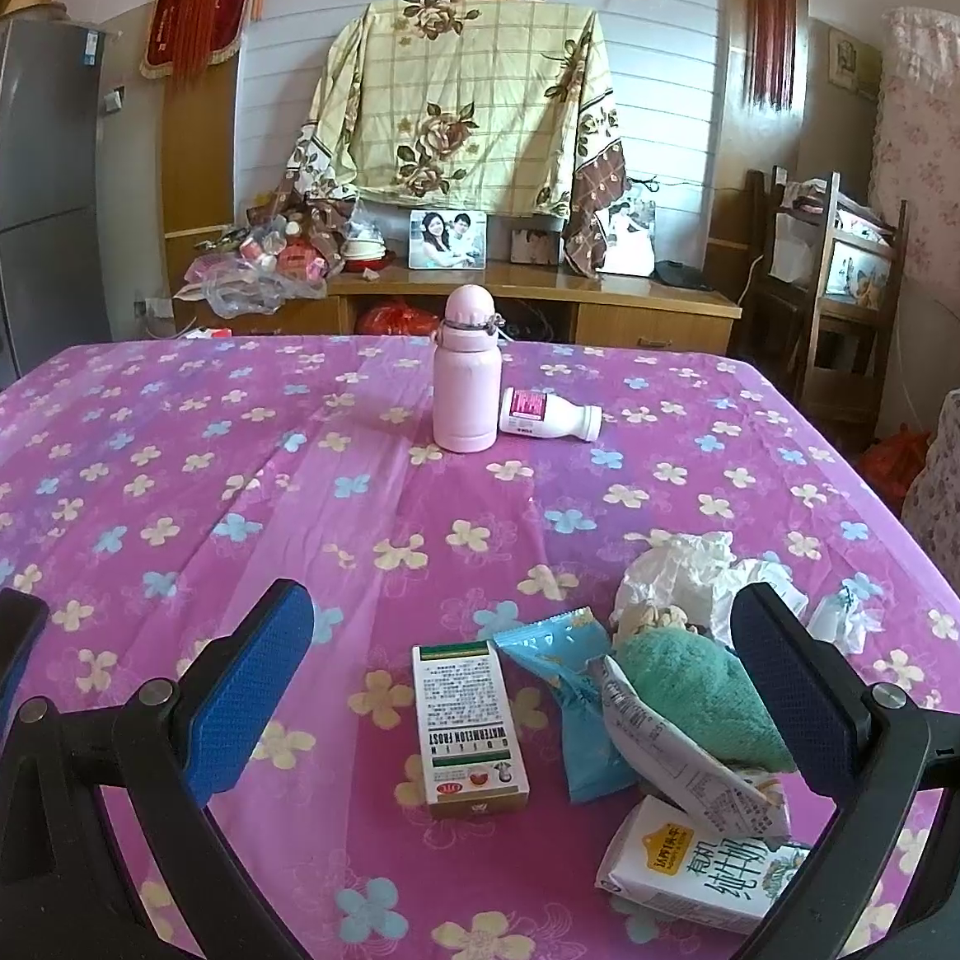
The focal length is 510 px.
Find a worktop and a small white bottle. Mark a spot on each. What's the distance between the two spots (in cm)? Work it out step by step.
Worktop: at (217, 423), depth ~ 54.3 cm
Small white bottle: at (550, 415), depth ~ 54.1 cm
Gap across the image ~ 40.5 cm
Depth gap = 54.3 - 54.1 = 0.2 cm
Straight-line distance = sqrt(gap across the image**2 + depth gap**2) = sqrt(40.5**2 + 0.2**2) = 40.5 cm
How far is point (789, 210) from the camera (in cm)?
137.2
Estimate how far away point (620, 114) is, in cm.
145.5
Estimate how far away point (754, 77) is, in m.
1.330
